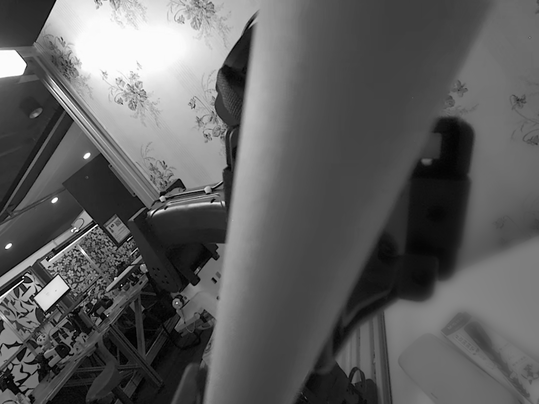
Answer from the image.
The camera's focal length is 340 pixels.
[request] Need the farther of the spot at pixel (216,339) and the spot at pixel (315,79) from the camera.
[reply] I think the spot at pixel (216,339).
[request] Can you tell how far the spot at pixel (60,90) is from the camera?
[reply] Roughly 733mm.
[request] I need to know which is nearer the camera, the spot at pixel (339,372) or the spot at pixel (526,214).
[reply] It looks like the spot at pixel (339,372) is nearer.
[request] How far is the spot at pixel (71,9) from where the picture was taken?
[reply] The spot at pixel (71,9) sits about 674mm away.
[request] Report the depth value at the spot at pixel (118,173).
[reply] The depth is 810mm.
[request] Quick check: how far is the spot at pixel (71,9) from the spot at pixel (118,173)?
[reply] Looks like 360mm.
